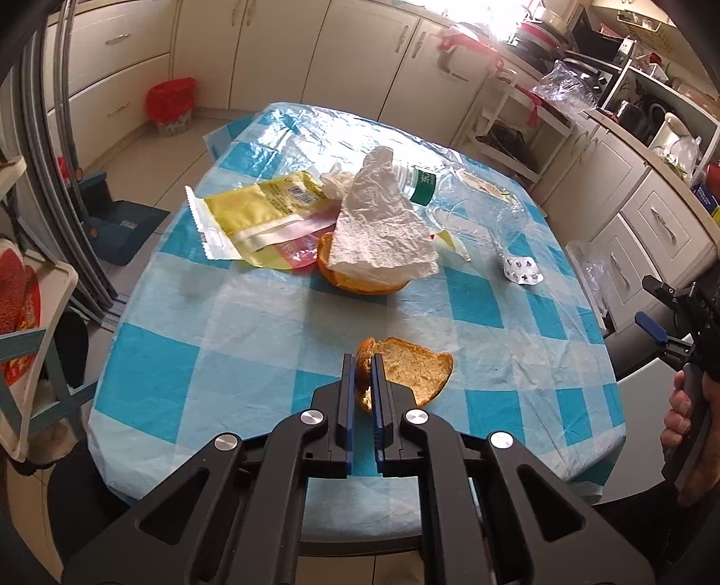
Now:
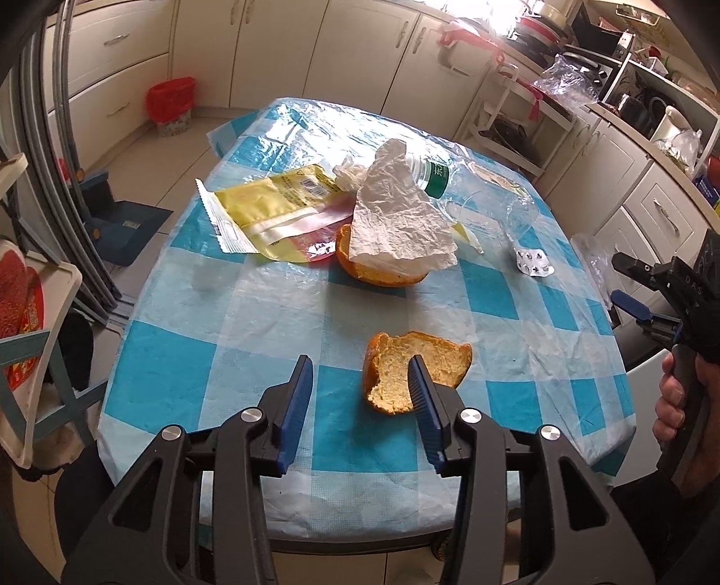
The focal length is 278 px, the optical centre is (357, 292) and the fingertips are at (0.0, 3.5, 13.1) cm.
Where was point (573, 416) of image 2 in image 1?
[557, 426]
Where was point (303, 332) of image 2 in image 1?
[282, 337]
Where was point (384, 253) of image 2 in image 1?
[363, 262]
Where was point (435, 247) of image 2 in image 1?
[415, 255]
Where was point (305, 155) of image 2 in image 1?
[295, 161]
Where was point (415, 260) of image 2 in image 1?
[394, 269]
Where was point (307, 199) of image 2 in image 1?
[293, 206]
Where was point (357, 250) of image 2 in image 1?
[336, 259]
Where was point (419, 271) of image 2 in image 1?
[398, 279]
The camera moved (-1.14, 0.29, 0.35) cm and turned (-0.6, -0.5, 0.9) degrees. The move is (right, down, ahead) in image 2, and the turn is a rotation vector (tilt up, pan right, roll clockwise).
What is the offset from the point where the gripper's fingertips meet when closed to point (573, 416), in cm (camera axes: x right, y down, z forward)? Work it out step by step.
Match in image 1: (557, 426)
Lens distortion: too large to triangulate
Depth by eye ≈ 16.5 cm
Right of the camera ≈ 18.4 cm
Down from the camera ≈ 10.6 cm
Offset = (right, down, depth) − fingertips = (18.4, 10.6, 16.5) − (0.0, 3.5, 13.1) = (18.4, 7.1, 3.4) cm
Would the fingertips close on that exact spot? no
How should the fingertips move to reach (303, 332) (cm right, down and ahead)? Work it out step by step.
Match in image 1: (282, 337)
Lens distortion: small
With the camera's turn undone = (282, 337) rotated by (0.6, 0.5, -0.9) degrees = (285, 335)
Disparity in x = 285 − 303 = -18 px
Pixels from centre = 285 − 357 = -72 px
Depth = (focal length × move right − pixels from centre × move ahead) / disparity = (278 × (-1.14) − (-72) × 0.35) / (-18) = (-316.92 − (-25.2)) / (-18) = -291.72 / (-18) = 16.2 cm
Right of the camera = (x − centre x) × depth / focal length = (303 − 357) × 16.2 / 278 = -3.1 cm
Down from the camera = (y − centre y) × depth / focal length = (332 − 292) × 16.2 / 278 = 2.3 cm
Offset = (right, down, depth) − fingertips = (-3.1, 2.3, 16.2) − (0.0, 3.5, 13.1) = (-3.1, -1.2, 3.1) cm
Would the fingertips close on that exact spot? no
